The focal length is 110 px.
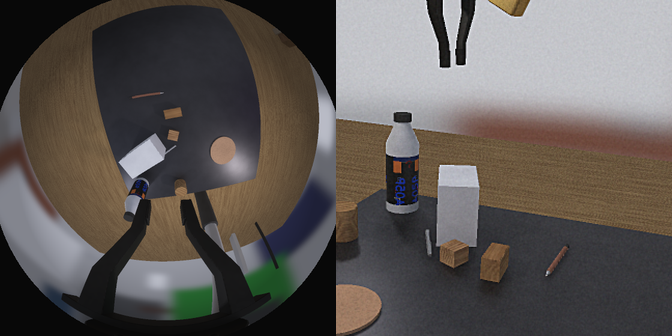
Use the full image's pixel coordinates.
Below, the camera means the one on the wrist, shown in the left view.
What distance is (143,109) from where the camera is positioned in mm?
297

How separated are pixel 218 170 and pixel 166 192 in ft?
0.715

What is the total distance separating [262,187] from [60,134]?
3.850 m

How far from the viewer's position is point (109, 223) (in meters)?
2.128

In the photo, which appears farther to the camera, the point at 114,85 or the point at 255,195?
the point at 255,195

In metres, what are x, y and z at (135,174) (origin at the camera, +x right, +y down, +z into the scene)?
(-0.087, 0.017, 0.284)

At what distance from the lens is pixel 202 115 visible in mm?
299

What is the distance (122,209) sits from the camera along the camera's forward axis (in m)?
1.850

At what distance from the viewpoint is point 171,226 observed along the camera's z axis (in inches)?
79.39

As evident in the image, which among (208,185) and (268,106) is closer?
(208,185)

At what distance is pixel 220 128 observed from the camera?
314mm

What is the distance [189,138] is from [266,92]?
1.758m

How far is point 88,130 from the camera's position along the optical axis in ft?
3.984

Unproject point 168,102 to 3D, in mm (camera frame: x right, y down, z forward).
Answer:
(1, -194, 286)

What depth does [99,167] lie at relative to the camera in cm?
147.0

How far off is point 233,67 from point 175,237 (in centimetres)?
284.1

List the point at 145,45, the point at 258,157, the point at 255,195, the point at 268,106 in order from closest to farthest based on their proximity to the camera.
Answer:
the point at 145,45 → the point at 258,157 → the point at 268,106 → the point at 255,195
